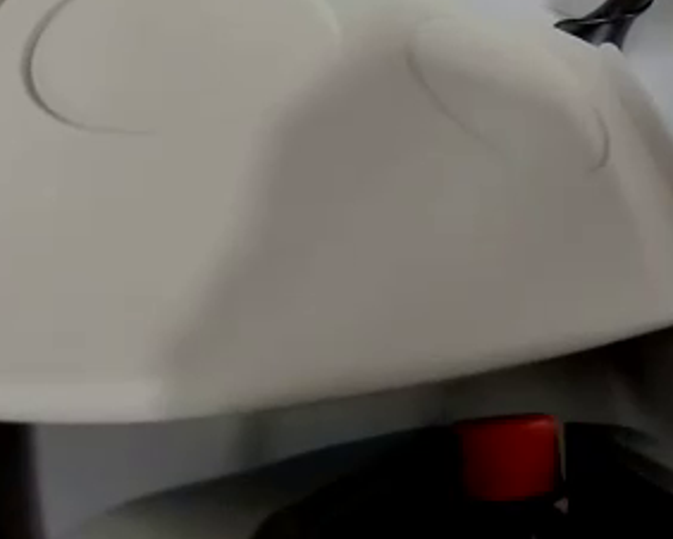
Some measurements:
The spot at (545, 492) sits 8cm from the camera.
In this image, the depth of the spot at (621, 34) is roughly 22cm.
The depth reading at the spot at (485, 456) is 9cm.
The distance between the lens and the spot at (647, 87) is 28cm.
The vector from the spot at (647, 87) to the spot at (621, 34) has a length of 12cm.
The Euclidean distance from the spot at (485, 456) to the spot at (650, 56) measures 47cm.
